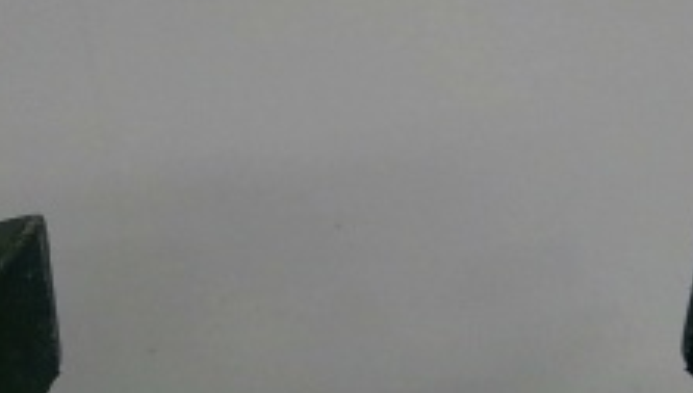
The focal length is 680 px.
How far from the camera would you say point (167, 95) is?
0.21 meters

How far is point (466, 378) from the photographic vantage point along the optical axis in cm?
15.4

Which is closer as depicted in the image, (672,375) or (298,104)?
(672,375)

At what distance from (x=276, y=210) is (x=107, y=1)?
112 millimetres

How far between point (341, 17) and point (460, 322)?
0.408ft

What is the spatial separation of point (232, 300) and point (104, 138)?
0.218 feet

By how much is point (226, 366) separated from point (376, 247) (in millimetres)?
49

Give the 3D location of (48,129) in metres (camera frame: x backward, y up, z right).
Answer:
(-0.191, 0.019, -0.087)

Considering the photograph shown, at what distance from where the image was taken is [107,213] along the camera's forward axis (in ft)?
0.57

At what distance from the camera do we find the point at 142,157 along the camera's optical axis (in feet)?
0.62

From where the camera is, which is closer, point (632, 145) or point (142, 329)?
point (142, 329)

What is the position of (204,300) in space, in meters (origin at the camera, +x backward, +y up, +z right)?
(-0.160, -0.025, -0.034)

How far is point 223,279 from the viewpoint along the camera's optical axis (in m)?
0.17

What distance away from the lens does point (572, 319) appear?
0.548ft

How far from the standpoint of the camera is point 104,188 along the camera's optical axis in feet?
0.59

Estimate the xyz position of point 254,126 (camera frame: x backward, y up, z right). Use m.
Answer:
(-0.200, 0.021, -0.028)

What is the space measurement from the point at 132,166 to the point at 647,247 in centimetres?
14.0

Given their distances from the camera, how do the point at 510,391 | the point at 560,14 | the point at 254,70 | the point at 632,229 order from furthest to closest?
the point at 560,14 → the point at 254,70 → the point at 632,229 → the point at 510,391

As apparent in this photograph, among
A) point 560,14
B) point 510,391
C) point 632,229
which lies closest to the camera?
point 510,391

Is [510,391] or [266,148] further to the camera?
[266,148]

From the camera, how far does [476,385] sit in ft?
0.50

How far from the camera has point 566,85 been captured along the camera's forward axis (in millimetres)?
225

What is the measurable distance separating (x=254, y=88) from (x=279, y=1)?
0.05m
